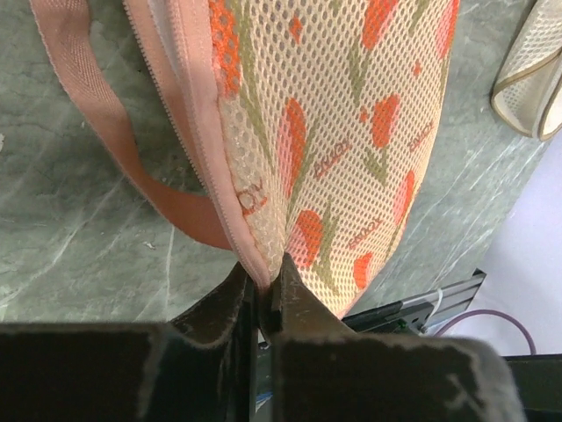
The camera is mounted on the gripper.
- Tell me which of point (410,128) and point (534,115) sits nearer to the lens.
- From the camera's viewpoint, the closer of point (410,128) and point (534,115) is point (410,128).
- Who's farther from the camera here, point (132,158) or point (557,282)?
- Of point (132,158) and point (557,282), the one sitting further away is point (557,282).
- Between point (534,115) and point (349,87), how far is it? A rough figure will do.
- A straight line from point (349,87) to point (534,115) would be 259 millimeters long.
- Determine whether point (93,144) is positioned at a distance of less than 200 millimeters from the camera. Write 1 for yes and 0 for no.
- 1
